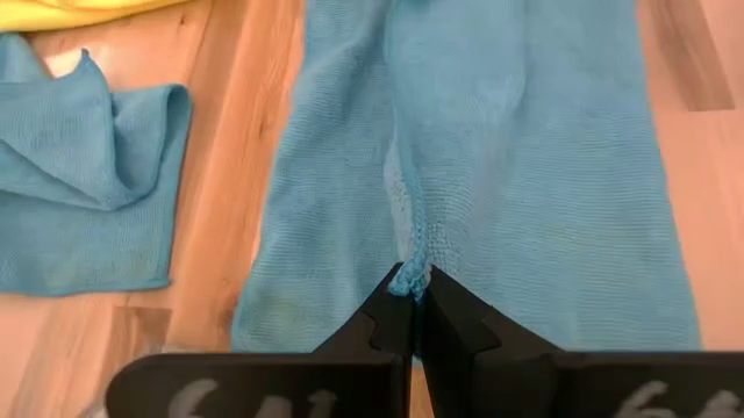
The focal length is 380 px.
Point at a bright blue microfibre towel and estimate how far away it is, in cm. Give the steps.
Location: (469, 163)
Endpoints: (273, 176), (663, 174)
Apparent span = sqrt((663 - 273)^2 + (176 - 174)^2) = 390 px
Real span: about 21.1 cm
Depth = focal length * real span / apparent span = 380 * 21.1 / 390 = 20.6 cm
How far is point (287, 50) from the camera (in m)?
0.277
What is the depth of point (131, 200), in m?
0.240
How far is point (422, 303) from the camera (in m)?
0.087
